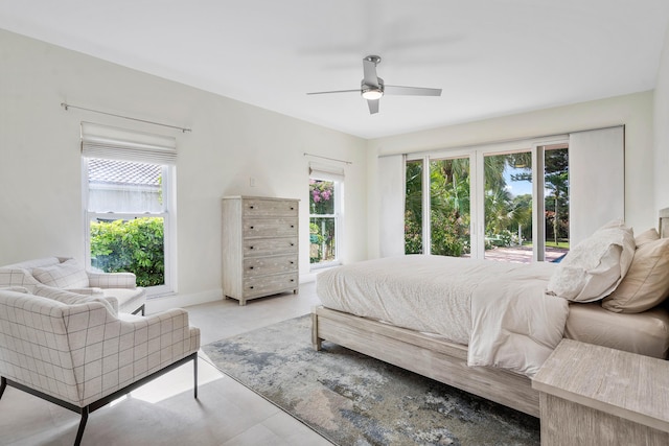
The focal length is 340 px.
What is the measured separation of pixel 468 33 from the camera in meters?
2.78

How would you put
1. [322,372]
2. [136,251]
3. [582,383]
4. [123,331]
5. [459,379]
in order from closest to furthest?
[582,383], [123,331], [459,379], [322,372], [136,251]

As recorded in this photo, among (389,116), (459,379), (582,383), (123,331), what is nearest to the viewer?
(582,383)

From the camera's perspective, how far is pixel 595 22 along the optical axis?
2607 mm

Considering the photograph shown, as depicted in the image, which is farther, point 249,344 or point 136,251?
point 136,251

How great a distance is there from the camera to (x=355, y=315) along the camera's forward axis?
2.51 metres

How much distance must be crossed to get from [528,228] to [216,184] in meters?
4.45

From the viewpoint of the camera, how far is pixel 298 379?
2.29 metres

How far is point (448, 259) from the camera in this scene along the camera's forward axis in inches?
131

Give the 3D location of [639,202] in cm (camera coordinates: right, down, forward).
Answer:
(369, -25, 407)

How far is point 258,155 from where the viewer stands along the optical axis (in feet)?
15.7

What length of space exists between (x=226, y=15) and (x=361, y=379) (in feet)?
9.31

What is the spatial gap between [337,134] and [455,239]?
277 cm

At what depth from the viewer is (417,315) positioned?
7.02 feet

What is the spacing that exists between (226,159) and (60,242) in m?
1.99

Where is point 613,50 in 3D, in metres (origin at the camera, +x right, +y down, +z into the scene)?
(2.54, -1.57, 3.06)

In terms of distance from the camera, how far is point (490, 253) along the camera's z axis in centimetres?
536

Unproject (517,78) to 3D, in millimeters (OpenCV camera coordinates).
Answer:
(2022, -1590, 3697)

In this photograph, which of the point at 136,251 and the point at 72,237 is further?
the point at 136,251

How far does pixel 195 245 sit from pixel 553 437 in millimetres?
3888

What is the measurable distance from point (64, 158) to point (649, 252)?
4.34 meters

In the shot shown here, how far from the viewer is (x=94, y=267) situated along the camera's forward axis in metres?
3.41
